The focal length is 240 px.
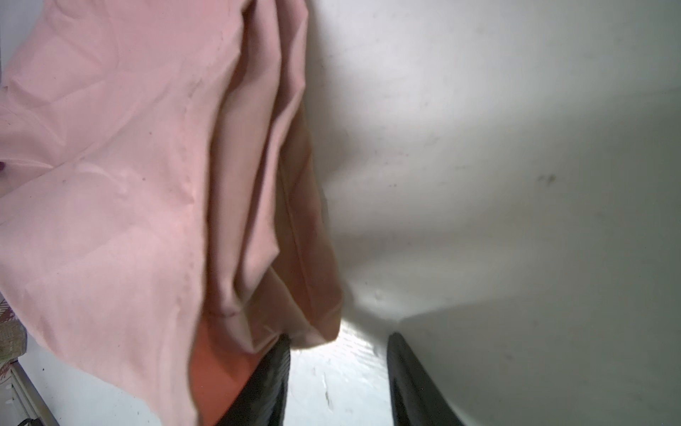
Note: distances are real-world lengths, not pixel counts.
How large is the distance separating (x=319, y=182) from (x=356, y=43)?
53mm

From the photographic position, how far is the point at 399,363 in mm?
79

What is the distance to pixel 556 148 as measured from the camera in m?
0.070

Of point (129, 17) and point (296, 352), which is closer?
point (296, 352)

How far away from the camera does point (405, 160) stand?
9.0 cm

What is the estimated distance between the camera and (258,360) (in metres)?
0.094

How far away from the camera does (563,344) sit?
0.234ft

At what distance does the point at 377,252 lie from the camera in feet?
0.322

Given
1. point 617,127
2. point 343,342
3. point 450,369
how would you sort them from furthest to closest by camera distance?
point 343,342 → point 450,369 → point 617,127

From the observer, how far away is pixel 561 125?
6.9 cm

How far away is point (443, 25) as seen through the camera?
82 mm

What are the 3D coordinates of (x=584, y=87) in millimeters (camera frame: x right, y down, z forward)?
(68, -32, 67)

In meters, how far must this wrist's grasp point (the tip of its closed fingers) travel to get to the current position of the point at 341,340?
0.016

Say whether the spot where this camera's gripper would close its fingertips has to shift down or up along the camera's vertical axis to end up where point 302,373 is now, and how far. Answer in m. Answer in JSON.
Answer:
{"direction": "down", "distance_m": 0.027}

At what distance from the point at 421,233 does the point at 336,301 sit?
4.7 cm

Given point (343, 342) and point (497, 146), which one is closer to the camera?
point (497, 146)

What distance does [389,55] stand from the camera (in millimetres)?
89

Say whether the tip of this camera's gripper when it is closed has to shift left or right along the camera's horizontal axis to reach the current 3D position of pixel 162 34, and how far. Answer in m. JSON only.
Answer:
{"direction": "left", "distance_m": 0.096}

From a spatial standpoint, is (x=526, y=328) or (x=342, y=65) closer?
(x=526, y=328)

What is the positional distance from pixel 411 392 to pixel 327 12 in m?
0.129

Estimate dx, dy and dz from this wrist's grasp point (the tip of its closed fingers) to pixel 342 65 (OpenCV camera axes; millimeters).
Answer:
(2, -105, 2)

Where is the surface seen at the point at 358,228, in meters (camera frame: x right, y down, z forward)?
(0.008, 0.007, 0.101)

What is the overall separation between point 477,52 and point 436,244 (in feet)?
0.201

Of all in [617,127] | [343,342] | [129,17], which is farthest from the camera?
[129,17]

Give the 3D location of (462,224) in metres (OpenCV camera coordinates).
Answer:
(0.043, 0.005, 0.083)
